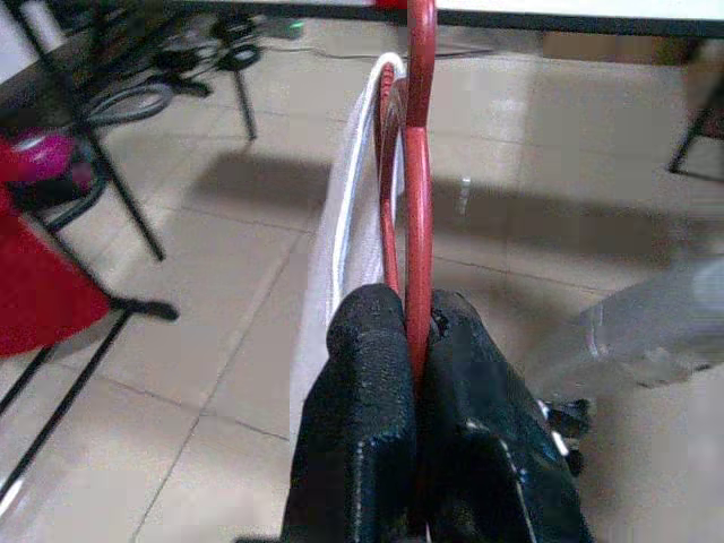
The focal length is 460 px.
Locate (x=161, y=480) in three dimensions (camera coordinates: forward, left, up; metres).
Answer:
(0.873, 0.386, -0.391)

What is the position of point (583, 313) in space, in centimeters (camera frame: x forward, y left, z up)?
(51.2, -24.3, -4.4)

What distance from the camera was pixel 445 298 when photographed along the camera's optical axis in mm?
81

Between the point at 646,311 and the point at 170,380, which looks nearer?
the point at 646,311

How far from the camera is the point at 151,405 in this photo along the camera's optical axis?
0.959 metres

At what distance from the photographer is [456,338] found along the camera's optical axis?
0.235ft

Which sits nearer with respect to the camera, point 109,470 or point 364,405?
point 364,405

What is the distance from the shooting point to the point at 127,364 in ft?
3.345

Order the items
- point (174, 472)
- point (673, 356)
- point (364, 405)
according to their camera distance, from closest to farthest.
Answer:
point (364, 405)
point (673, 356)
point (174, 472)

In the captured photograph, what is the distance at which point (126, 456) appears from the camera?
35.51 inches

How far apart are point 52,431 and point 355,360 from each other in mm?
1123

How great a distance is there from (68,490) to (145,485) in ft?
0.482

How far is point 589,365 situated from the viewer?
0.486m

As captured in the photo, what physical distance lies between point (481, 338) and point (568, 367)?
0.495m

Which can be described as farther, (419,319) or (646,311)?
(646,311)

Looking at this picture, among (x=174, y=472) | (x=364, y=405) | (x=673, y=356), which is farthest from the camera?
(x=174, y=472)

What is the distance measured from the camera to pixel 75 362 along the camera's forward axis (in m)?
1.031

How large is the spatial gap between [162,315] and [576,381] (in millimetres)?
904

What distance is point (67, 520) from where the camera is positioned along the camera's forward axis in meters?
0.843

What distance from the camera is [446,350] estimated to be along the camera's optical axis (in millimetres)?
70

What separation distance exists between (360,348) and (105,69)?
1.069 meters

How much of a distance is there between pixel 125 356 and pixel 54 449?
215 mm

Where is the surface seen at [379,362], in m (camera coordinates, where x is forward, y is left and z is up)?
(0.065, -0.002, -0.013)
